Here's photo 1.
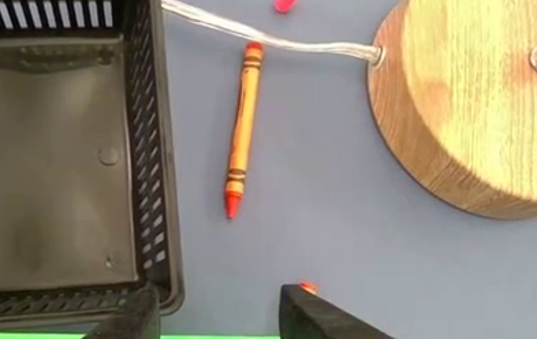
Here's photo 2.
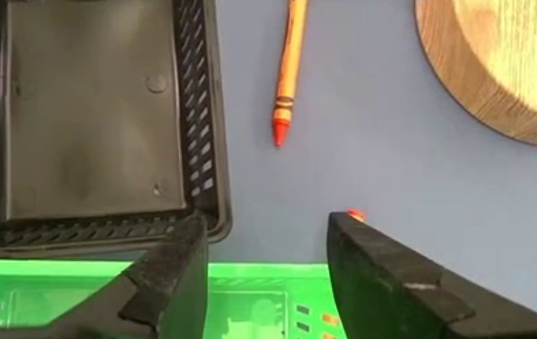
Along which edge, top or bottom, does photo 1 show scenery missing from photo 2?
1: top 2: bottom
1: top
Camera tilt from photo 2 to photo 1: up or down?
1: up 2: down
1: up
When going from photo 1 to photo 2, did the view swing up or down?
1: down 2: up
1: down
